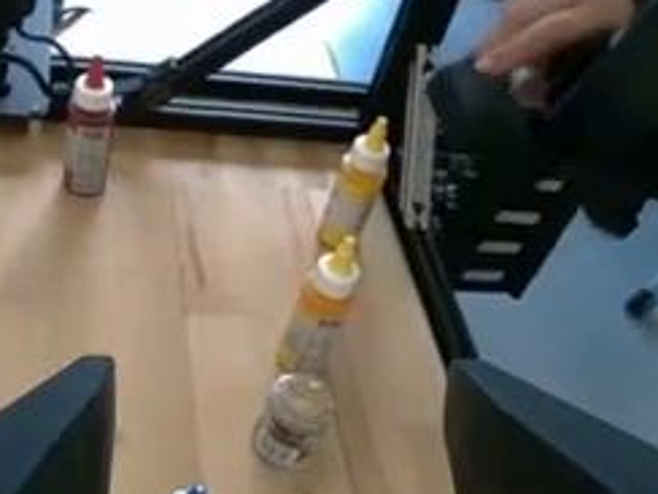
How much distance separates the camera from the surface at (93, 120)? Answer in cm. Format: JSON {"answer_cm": 62.2}
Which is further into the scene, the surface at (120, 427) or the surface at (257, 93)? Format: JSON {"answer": "surface at (257, 93)"}
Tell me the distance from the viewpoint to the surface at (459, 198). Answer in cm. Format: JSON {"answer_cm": 88.7}
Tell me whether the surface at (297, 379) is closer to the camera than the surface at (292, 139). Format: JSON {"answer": true}
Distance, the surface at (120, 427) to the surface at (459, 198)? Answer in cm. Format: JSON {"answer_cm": 46.3}
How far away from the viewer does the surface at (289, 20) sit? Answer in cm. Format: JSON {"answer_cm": 71.0}
